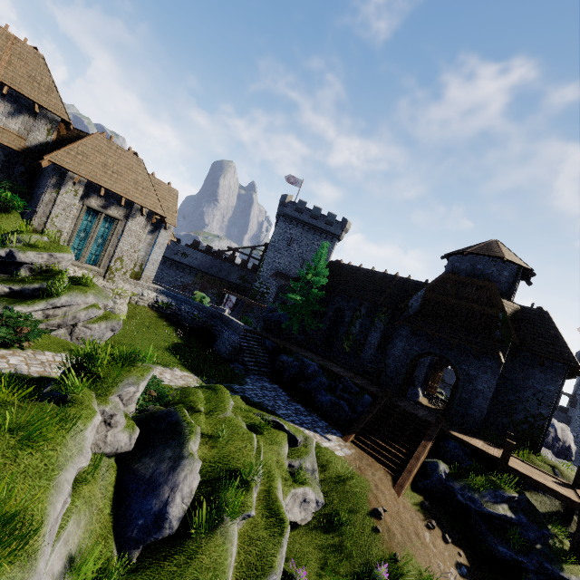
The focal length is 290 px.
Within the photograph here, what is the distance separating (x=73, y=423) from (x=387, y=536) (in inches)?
427

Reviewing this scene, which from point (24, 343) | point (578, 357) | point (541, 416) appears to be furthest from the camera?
point (578, 357)

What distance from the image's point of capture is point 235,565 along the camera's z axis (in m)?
6.67

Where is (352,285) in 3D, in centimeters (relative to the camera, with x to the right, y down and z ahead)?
(582, -47, 2720)

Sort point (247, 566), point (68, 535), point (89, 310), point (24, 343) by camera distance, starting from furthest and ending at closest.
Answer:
1. point (89, 310)
2. point (24, 343)
3. point (247, 566)
4. point (68, 535)

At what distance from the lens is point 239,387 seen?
635 inches

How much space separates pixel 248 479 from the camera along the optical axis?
8117 mm

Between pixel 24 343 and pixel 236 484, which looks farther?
pixel 24 343

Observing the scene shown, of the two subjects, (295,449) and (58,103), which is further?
(58,103)

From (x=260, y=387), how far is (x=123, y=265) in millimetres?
12557

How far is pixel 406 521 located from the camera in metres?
11.0

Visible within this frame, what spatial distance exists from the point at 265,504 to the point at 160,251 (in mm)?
21568

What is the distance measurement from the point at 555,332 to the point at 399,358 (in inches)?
384

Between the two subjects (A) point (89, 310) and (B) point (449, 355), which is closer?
(A) point (89, 310)

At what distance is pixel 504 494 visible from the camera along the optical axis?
12305 mm

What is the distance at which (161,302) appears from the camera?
910 inches

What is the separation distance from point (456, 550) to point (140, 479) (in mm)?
12176

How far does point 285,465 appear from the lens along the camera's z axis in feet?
33.2

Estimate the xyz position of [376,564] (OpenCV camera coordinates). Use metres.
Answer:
(2.79, 8.84, 9.35)

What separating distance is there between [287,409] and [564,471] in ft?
51.0

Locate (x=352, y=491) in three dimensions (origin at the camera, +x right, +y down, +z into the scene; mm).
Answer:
(2412, 7833, 11266)

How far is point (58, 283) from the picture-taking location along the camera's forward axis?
1255 cm

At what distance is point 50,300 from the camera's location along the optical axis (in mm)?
11758
